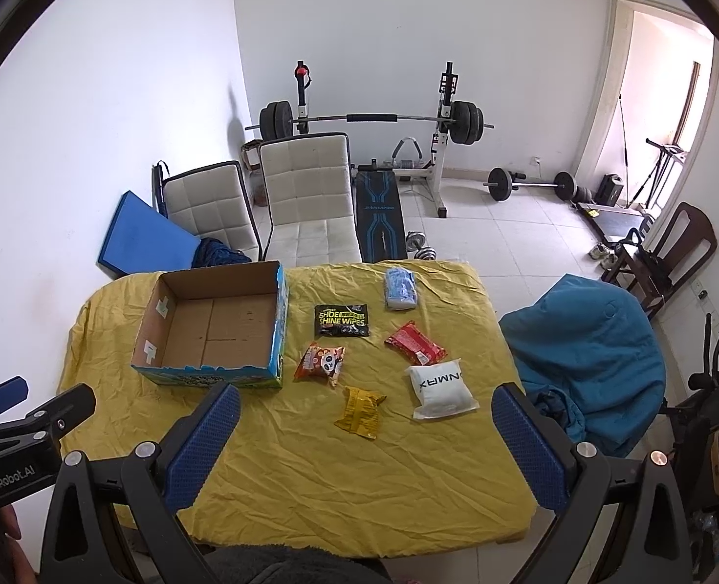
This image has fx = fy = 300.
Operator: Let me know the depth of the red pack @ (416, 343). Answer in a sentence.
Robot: From the viewpoint of this photo, the red pack @ (416, 343) is 0.610 m away.
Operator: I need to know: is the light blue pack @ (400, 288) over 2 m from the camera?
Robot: no
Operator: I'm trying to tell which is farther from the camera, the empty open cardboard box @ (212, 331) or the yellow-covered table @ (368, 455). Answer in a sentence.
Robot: As for the empty open cardboard box @ (212, 331) and the yellow-covered table @ (368, 455), the farther away is the empty open cardboard box.
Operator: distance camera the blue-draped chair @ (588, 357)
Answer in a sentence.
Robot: The blue-draped chair @ (588, 357) is at a depth of 0.585 m.
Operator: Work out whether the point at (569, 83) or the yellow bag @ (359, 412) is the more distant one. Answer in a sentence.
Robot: Of the point at (569, 83) and the yellow bag @ (359, 412), the one sitting further away is the point at (569, 83).
